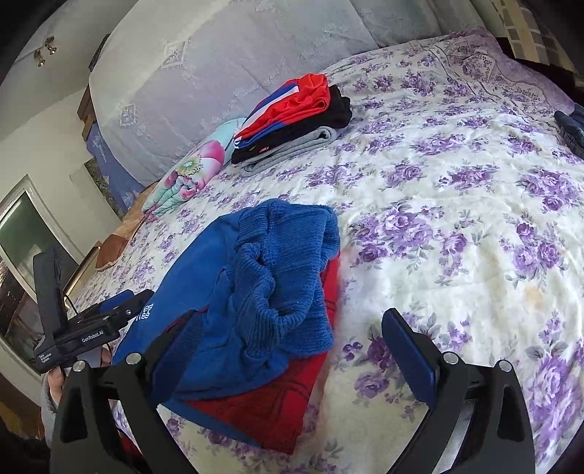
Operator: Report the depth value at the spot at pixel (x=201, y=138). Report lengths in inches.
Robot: 36.1 in
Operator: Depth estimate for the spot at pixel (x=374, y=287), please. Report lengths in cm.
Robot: 13.4 cm
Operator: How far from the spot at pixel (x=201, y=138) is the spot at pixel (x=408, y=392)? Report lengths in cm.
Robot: 113.9 cm
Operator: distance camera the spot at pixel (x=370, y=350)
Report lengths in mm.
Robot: 106 mm
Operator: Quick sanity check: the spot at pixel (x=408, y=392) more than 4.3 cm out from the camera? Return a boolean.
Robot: true
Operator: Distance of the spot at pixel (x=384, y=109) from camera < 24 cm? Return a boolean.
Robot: false
